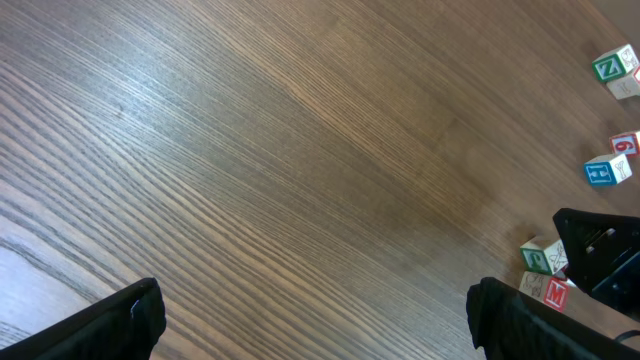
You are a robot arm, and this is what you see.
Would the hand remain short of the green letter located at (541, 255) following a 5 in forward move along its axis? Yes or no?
Yes.
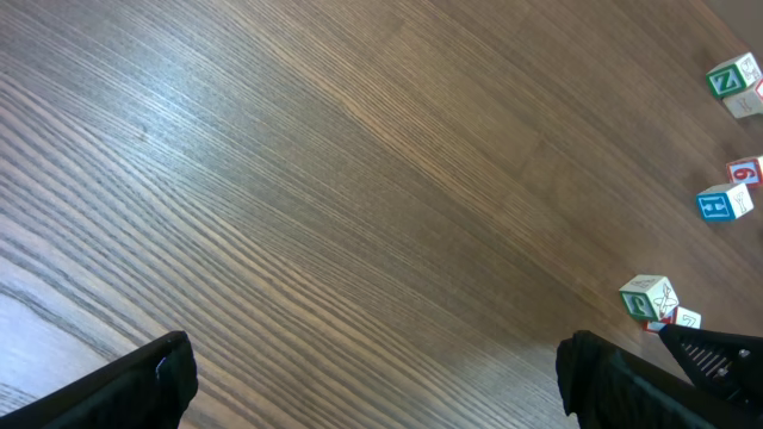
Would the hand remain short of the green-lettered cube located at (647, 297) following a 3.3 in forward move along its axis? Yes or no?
Yes.
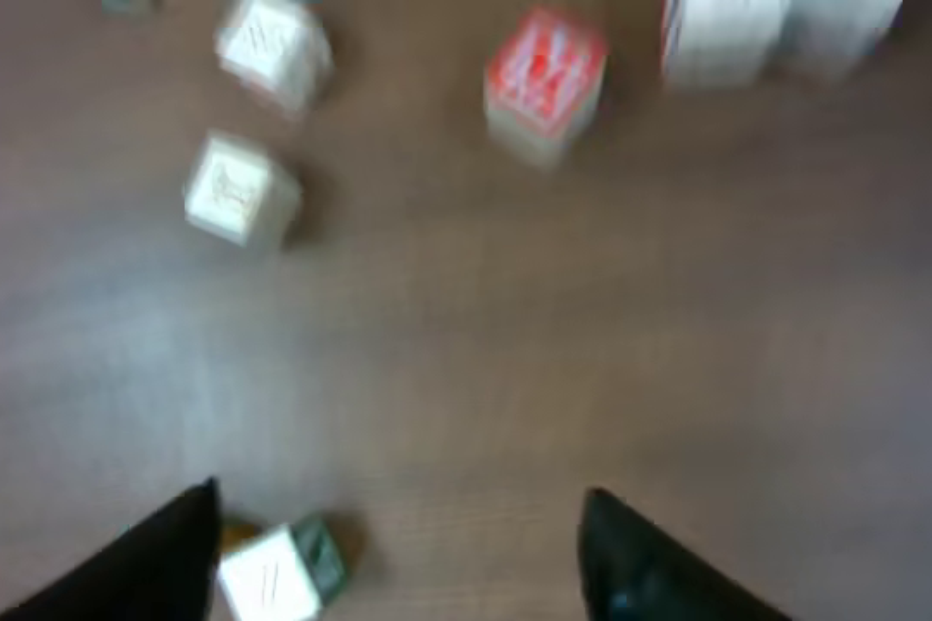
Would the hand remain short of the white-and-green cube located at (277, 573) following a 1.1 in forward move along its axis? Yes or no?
Yes.
